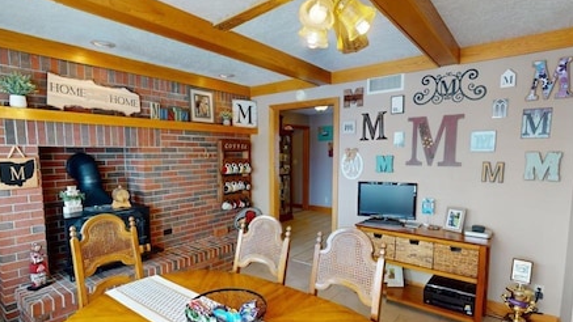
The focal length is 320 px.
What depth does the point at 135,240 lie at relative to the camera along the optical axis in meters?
1.89

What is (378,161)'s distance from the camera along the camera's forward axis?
329 centimetres

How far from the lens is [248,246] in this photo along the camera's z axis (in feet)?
6.58

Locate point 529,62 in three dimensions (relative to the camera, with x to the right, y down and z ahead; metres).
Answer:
(1.86, -0.75, 2.60)

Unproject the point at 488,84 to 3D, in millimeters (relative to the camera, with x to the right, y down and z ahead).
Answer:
(1660, -618, 2749)

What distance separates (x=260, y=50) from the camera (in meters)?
2.60

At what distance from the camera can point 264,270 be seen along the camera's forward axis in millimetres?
3732

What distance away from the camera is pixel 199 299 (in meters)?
1.36

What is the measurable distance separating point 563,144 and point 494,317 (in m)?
1.50

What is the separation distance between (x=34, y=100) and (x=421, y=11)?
9.38ft

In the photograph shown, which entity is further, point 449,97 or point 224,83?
point 224,83

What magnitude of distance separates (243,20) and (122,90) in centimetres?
214

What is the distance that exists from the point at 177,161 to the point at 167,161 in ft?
0.44

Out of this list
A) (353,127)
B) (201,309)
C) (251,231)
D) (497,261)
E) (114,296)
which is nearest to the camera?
(201,309)

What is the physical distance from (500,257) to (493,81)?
1467mm

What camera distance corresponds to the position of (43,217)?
2.49 metres

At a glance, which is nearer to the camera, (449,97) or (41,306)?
(41,306)

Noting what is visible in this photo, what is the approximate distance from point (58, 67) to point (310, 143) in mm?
5240

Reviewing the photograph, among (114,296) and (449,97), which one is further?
(449,97)

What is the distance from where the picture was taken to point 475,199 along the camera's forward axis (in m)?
2.81

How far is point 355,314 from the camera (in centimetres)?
134

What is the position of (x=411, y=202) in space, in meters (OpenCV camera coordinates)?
(1.17, 0.41, 3.03)

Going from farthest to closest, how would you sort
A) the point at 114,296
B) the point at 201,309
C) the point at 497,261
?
the point at 497,261
the point at 114,296
the point at 201,309
